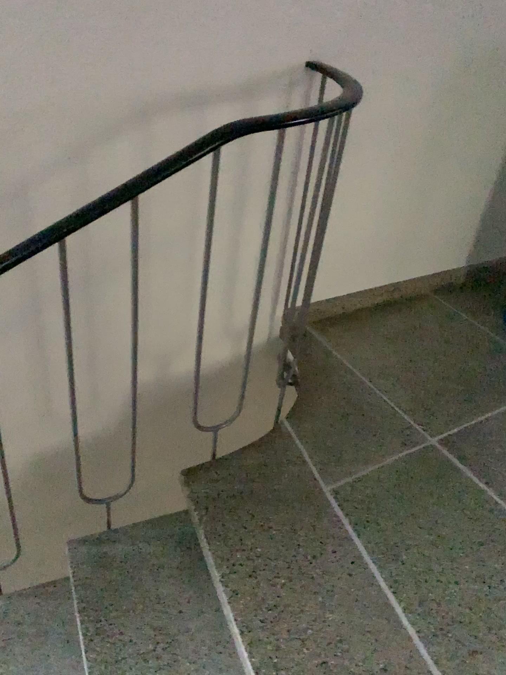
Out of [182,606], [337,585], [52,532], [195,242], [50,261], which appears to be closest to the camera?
[337,585]

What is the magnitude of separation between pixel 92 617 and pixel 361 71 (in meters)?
1.68

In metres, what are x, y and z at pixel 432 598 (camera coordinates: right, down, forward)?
(0.41, 0.61, 1.28)

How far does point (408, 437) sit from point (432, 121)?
3.63 feet

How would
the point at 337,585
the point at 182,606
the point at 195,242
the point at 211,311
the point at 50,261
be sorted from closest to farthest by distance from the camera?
the point at 337,585 < the point at 182,606 < the point at 50,261 < the point at 195,242 < the point at 211,311

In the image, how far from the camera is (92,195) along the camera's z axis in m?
1.46

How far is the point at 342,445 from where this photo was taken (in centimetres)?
167

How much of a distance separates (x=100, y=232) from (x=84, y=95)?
0.36 m

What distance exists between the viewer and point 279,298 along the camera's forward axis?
2.02 m

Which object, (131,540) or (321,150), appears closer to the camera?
(131,540)

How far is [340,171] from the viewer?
6.18 feet

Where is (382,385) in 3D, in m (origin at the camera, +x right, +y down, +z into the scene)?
(0.44, 0.19, 1.91)

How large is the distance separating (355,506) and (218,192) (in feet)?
3.25

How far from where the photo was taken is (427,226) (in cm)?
229

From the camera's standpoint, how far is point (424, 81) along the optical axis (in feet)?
6.11

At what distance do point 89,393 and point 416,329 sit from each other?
4.13 feet

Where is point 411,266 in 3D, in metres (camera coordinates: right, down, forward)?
(0.67, -0.27, 2.38)

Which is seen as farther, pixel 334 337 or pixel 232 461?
pixel 334 337

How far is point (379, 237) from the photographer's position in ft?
7.11

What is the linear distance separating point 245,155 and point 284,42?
32 centimetres

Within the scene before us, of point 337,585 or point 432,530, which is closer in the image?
point 337,585

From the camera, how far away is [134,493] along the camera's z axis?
2.11 m

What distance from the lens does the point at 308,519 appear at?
56.3 inches
